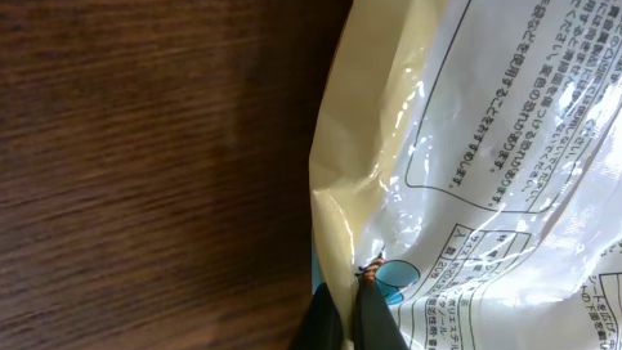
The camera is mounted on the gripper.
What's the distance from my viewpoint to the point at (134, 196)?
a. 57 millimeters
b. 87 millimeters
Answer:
b. 87 millimeters
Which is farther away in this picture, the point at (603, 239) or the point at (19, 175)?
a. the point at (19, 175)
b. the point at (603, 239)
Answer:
b. the point at (603, 239)
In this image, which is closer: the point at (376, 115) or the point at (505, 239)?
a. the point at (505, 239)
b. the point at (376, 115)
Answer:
b. the point at (376, 115)
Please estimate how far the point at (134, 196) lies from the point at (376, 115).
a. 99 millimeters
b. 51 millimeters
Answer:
b. 51 millimeters
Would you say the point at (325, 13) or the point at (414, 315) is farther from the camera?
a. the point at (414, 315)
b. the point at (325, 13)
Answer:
a. the point at (414, 315)
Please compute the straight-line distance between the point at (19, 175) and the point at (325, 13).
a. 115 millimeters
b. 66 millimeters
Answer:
b. 66 millimeters
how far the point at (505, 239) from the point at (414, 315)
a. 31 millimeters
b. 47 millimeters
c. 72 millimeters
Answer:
a. 31 millimeters
